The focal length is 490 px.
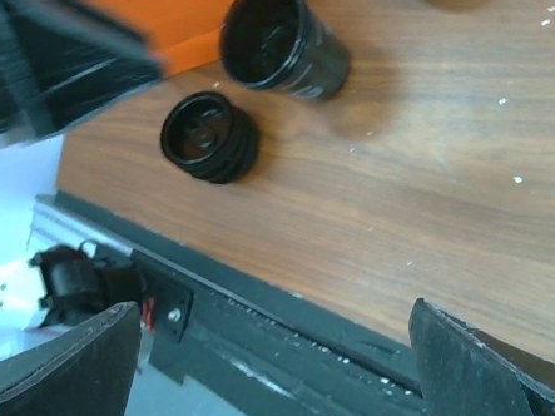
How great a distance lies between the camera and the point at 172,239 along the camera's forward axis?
2.037 ft

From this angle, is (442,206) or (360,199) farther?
(360,199)

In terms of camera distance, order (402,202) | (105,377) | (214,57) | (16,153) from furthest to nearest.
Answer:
(16,153), (214,57), (402,202), (105,377)

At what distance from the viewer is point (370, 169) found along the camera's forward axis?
465 mm

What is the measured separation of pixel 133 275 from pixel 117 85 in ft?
1.25

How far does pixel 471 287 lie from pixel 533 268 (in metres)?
0.05

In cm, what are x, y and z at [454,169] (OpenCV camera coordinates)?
(14.9, -3.2, 41.9)

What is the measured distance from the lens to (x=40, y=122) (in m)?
0.26

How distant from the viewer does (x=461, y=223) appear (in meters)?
0.41

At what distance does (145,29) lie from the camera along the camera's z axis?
0.51 m

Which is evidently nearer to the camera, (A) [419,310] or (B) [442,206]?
(A) [419,310]

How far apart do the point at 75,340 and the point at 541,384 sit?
0.09m

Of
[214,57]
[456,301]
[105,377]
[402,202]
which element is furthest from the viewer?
[214,57]

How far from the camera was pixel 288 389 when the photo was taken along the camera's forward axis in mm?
496

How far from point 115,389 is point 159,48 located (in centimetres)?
49.4

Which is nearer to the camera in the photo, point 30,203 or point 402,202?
point 402,202

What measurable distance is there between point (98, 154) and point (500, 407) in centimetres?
71.8

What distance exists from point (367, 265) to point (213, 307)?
0.20 m

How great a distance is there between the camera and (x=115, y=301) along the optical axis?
0.58 metres

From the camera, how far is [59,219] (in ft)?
2.53

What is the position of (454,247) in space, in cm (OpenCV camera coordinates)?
(14.9, 3.4, 41.3)

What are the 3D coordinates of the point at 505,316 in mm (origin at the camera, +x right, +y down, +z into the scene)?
(182, 86, 384)

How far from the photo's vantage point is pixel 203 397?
561mm
